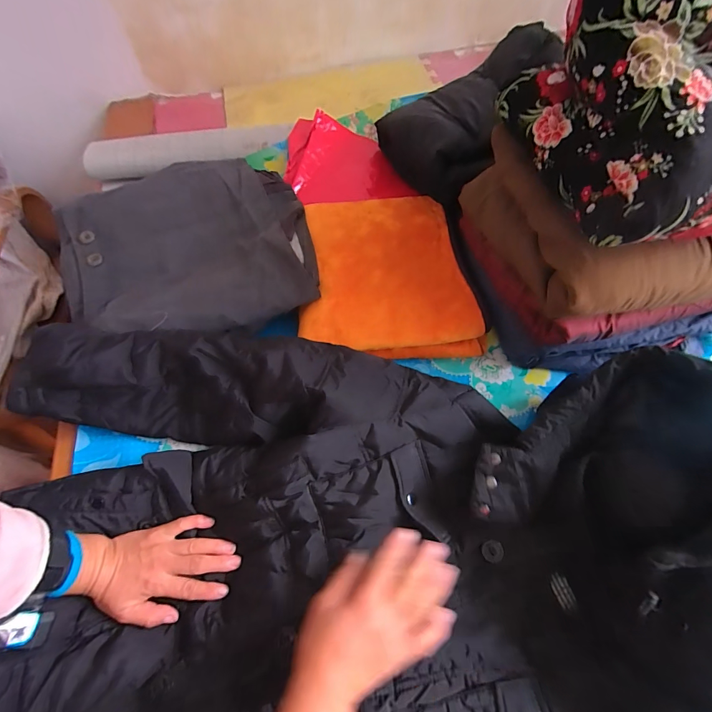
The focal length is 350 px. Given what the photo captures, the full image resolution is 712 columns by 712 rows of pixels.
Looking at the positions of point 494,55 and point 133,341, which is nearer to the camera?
point 133,341

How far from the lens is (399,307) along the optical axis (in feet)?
1.794

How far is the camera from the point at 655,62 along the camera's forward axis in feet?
0.913

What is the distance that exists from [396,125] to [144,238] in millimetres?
517

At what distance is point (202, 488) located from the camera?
0.449 m

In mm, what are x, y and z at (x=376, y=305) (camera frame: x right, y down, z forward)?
(33, -80, 545)

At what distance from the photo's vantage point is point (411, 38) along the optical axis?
1.003 m

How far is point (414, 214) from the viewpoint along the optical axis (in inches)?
25.04

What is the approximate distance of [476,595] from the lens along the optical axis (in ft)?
1.288

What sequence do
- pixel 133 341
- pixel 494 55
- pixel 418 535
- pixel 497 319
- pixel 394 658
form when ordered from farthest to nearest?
1. pixel 494 55
2. pixel 497 319
3. pixel 133 341
4. pixel 418 535
5. pixel 394 658

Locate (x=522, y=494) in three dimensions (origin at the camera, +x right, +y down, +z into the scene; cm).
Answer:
(18.7, 15.5, 39.0)

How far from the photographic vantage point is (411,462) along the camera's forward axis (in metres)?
0.439

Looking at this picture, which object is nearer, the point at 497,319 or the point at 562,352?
the point at 562,352

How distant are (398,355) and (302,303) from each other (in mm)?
172

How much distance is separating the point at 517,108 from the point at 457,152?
150 millimetres

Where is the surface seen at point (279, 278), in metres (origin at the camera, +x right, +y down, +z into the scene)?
(-0.117, -0.119, 0.533)

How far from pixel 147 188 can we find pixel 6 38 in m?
0.607

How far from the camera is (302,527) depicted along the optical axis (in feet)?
1.379

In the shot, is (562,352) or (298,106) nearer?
(562,352)

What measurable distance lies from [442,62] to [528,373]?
0.982 metres

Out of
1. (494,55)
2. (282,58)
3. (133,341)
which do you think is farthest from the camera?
(282,58)

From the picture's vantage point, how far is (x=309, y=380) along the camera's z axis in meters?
0.432

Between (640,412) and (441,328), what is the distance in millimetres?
262
